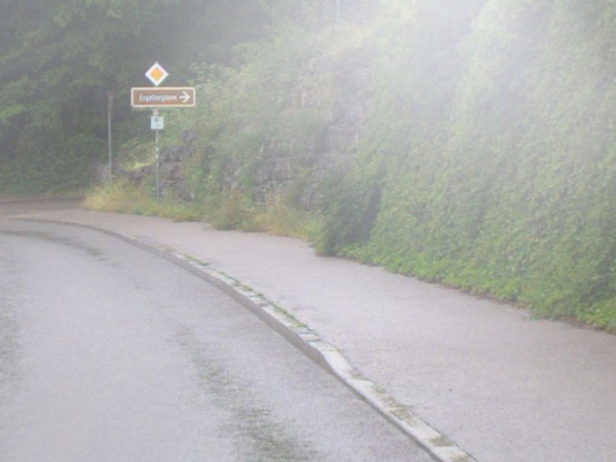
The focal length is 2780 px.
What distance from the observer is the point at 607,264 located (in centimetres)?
2279

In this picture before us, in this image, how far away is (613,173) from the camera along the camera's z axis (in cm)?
2395

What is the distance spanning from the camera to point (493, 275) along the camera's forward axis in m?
27.2

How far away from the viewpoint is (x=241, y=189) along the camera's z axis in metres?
58.3

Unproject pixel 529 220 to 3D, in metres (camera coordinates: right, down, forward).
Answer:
(2.15, -0.10, 27.22)

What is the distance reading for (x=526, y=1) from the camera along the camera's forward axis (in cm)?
2763

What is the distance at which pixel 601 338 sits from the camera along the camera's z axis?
2052 centimetres

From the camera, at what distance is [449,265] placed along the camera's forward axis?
96.9ft

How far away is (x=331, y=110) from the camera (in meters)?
45.4

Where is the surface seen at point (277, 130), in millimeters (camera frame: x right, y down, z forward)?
(-584, -1928, 53271)

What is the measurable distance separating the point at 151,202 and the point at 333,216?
76.3 ft

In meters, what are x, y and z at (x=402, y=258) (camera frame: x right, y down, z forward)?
(1.12, 0.31, 33.12)

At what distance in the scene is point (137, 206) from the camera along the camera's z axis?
223ft
